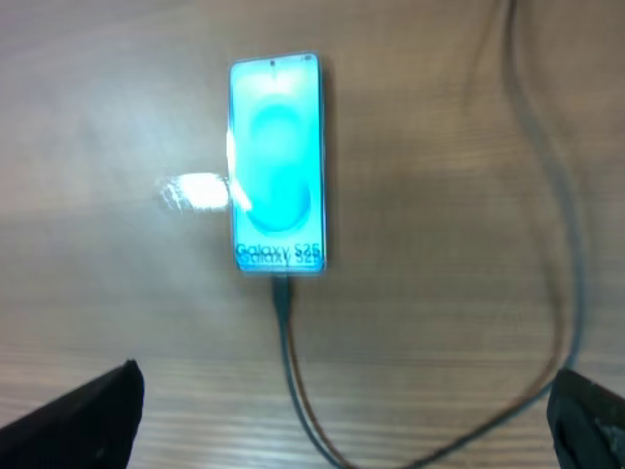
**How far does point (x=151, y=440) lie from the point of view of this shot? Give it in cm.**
It's roughly 36.0 cm from the lens.

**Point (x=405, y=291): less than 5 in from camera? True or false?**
False.

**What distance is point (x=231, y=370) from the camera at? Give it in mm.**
Its depth is about 334 mm.

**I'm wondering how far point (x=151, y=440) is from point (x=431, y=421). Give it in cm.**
23.2 cm or so.

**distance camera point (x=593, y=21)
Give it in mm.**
It's roughly 247 mm from the lens.

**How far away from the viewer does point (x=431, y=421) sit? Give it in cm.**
28.4 cm, roughly.

